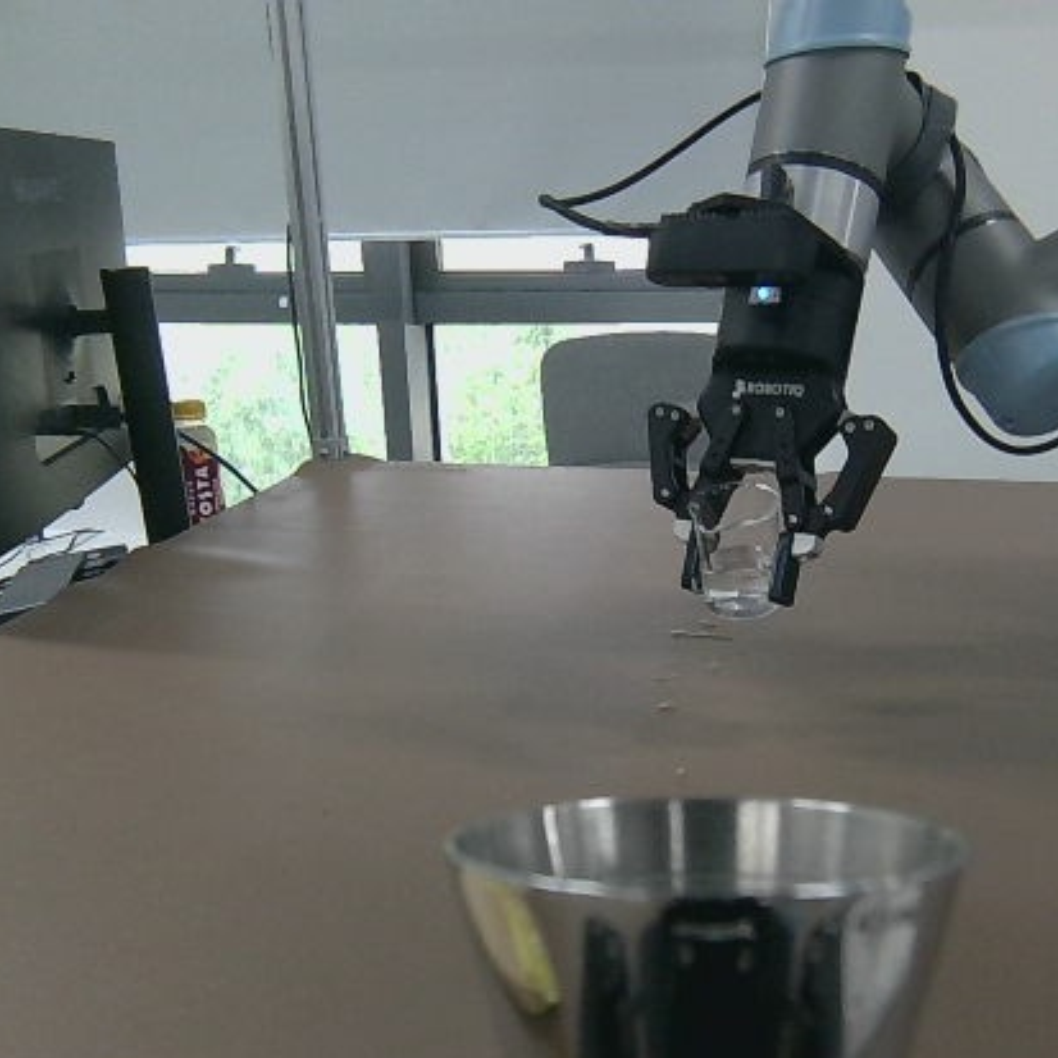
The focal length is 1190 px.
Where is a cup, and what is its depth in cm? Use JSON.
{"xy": [705, 967], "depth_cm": 8.8}
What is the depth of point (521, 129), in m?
2.24
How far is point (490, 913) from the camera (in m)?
0.10
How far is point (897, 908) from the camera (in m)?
0.09
